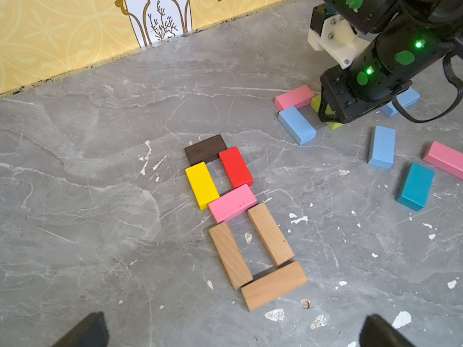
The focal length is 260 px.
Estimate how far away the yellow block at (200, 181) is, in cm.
37.7
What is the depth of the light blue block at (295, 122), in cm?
41.3
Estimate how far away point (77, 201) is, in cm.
37.4
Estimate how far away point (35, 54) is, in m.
0.487
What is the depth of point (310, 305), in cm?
29.7
